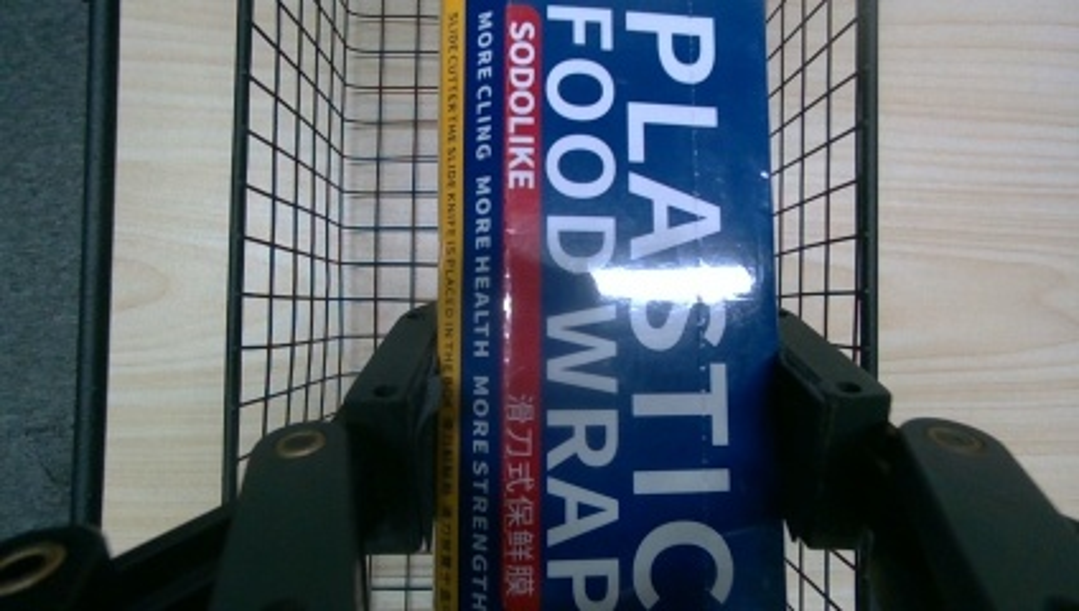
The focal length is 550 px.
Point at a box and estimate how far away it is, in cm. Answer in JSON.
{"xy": [609, 512], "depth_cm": 6.6}
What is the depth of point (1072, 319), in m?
0.212
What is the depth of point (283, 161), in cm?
20.2
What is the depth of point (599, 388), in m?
0.067
